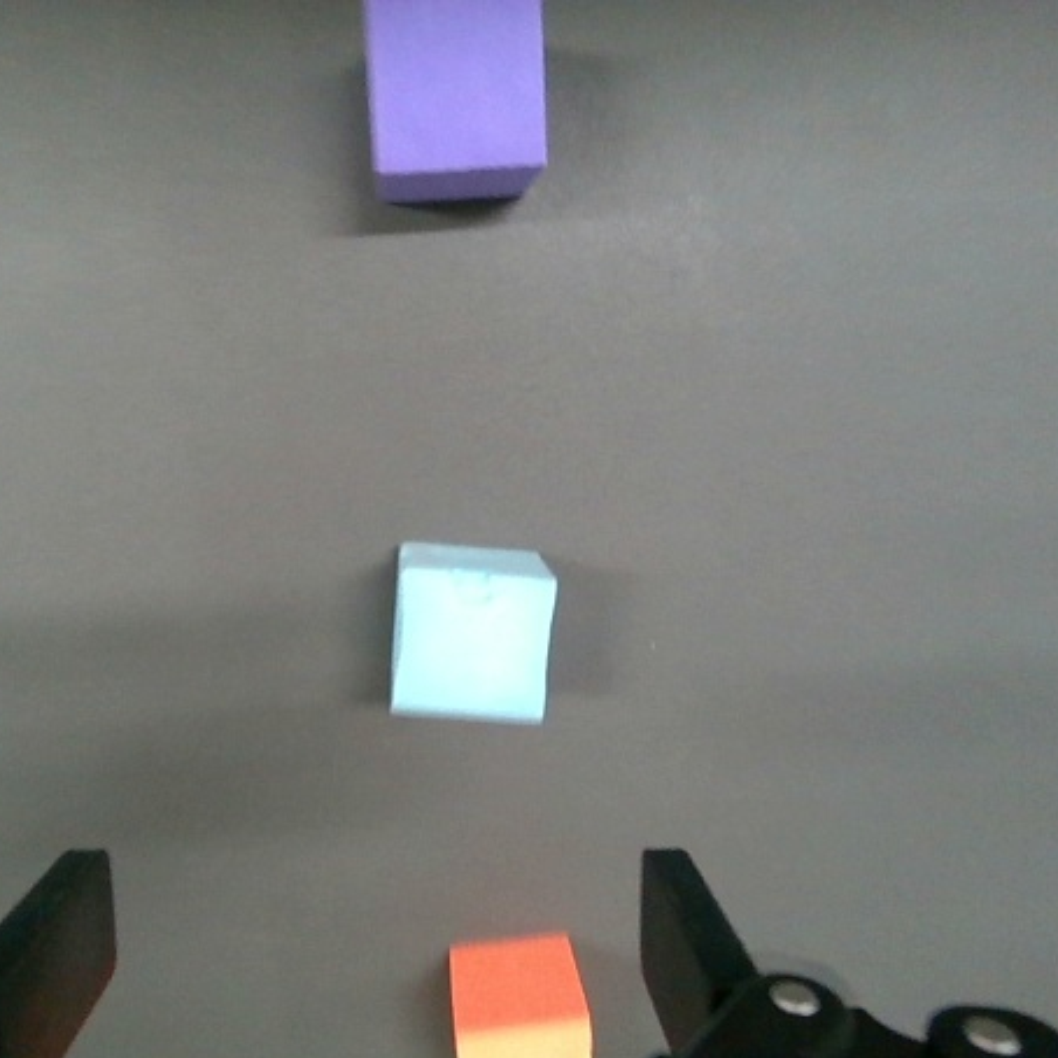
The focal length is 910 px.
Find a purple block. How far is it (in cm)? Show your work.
Pixel: (455, 96)
Edges: (369, 102), (546, 102)
Size in pixels = 546 - 369 = 177 px
True size ≈ 6.2 cm
Distance from the camera = focal length × true size / size in pixels = 910 × 6.2 / 177 = 31.9 cm
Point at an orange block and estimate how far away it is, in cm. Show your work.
Pixel: (520, 1026)
Edges: (453, 1035), (590, 1024)
Size in pixels = √((590 - 453)² + (1035 - 1024)²) = 137 px
True size ≈ 6.1 cm
Distance from the camera = focal length × true size / size in pixels = 910 × 6.1 / 137 = 40.5 cm
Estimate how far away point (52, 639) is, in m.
0.415
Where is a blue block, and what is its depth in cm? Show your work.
Pixel: (474, 635)
Edges: (394, 627), (552, 639)
Size in pixels = √((552 - 394)² + (639 - 627)²) = 158 px
True size ≈ 6.2 cm
Distance from the camera = focal length × true size / size in pixels = 910 × 6.2 / 158 = 35.7 cm
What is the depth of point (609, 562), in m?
0.411
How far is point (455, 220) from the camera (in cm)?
37.9
